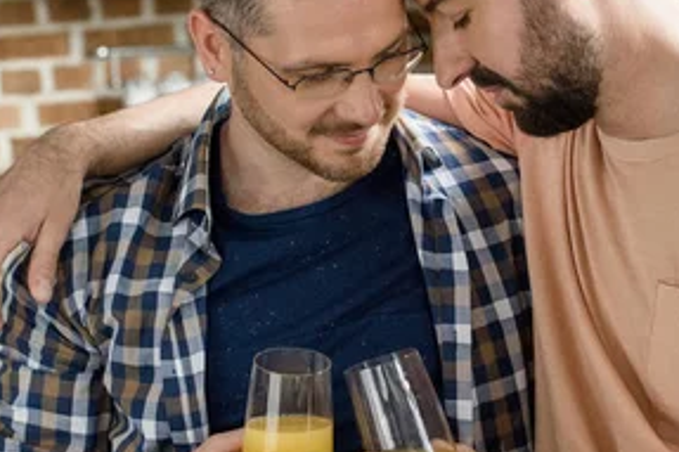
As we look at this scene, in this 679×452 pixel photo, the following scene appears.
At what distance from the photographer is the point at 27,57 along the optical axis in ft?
16.5

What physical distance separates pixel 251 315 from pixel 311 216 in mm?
137

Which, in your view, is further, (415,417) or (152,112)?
(152,112)

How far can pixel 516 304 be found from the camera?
7.13 feet

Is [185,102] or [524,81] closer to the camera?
[524,81]

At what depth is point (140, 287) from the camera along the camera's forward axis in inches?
85.1

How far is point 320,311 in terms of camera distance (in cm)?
215

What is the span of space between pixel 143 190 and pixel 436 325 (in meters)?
0.39

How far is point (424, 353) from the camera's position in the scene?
214 cm

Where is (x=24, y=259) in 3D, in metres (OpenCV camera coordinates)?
(-0.36, 0.04, 2.18)

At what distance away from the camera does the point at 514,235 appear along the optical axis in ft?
7.26

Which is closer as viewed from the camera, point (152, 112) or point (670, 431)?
point (670, 431)

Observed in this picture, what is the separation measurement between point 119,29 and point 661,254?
11.0 ft

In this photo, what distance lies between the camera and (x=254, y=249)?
7.20ft

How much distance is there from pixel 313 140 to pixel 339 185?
0.39 ft

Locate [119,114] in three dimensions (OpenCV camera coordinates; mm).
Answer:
(-277, -140, 2407)

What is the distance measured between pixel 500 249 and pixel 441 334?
134 mm

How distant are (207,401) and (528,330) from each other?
378mm

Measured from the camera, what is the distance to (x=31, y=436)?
2.18 m

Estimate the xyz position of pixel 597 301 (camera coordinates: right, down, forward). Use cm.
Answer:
(27, 8, 197)

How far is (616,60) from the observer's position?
195 centimetres
